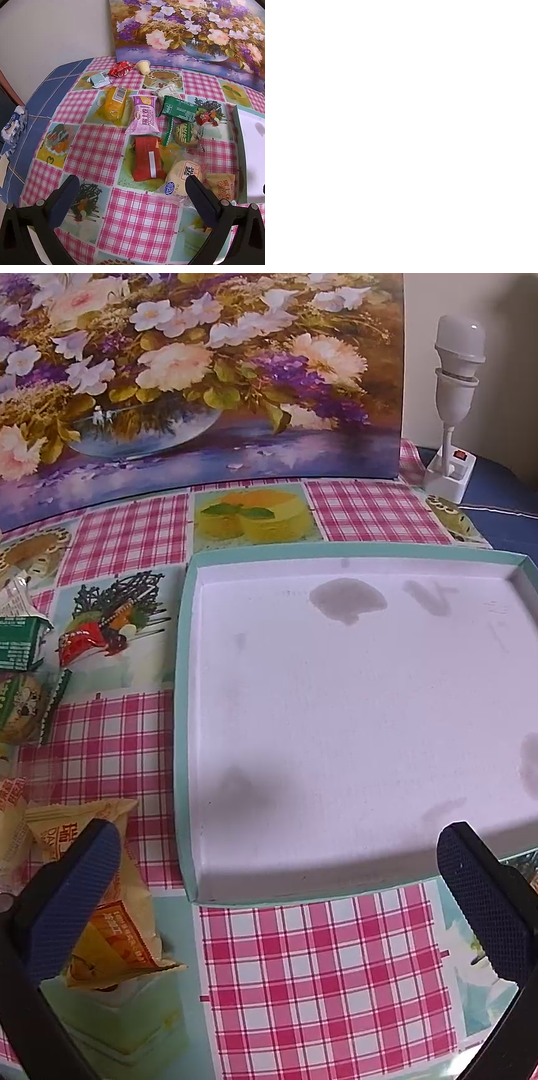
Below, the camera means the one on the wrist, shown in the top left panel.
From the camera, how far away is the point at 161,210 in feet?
0.573

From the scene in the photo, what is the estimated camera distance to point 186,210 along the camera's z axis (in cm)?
16.7

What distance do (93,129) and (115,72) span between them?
0.207 metres

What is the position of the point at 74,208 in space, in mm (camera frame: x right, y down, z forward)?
(-113, 145, 192)

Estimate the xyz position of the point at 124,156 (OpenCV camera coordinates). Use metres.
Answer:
(-0.015, 0.046, 0.236)

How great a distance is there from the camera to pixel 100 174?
0.223 meters

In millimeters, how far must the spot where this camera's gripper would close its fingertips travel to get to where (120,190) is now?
97

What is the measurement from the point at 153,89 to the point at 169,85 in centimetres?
4.8

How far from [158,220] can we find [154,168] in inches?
3.61

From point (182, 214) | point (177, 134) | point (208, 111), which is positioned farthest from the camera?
point (208, 111)

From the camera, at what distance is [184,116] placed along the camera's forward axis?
23.4 centimetres

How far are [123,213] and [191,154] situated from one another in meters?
0.164

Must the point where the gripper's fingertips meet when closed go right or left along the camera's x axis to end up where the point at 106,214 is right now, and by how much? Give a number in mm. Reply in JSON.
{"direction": "left", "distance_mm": 45}

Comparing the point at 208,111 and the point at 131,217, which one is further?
the point at 208,111

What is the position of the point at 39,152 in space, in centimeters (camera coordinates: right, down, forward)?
(-25.8, 5.1, 27.5)

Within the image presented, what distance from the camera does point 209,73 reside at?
341 mm

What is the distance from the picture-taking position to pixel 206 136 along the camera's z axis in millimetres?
231

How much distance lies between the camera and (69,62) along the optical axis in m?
0.553

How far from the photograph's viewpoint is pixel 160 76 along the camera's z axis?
1.150 ft

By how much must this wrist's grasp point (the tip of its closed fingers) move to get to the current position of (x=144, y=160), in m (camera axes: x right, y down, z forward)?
(0.020, 0.003, 0.072)

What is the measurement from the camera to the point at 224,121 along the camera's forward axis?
0.242 metres

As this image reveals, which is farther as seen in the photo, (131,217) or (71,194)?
(131,217)

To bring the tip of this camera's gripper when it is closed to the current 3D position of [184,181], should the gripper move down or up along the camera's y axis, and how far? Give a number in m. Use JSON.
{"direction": "down", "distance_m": 0.024}

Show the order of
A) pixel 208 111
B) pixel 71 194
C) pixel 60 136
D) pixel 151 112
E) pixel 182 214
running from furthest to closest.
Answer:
pixel 60 136
pixel 208 111
pixel 151 112
pixel 182 214
pixel 71 194

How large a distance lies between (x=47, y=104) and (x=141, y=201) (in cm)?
44.2

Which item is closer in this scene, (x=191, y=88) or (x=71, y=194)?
(x=71, y=194)

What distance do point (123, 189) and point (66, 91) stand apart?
0.383 meters
